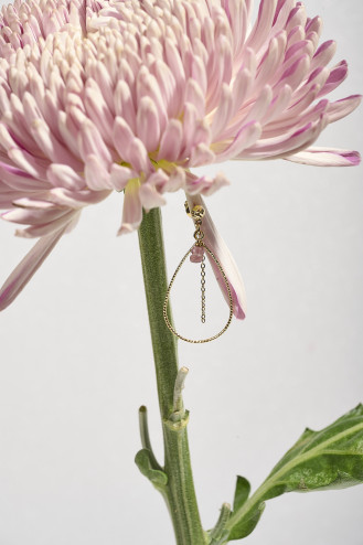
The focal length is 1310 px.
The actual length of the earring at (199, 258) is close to 1.9 inches.
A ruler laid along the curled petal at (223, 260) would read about 1.8 inches.
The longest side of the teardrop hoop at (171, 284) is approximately 1.5 inches.
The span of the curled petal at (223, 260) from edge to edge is 0.3 inches.
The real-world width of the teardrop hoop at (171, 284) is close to 1.0 inches.
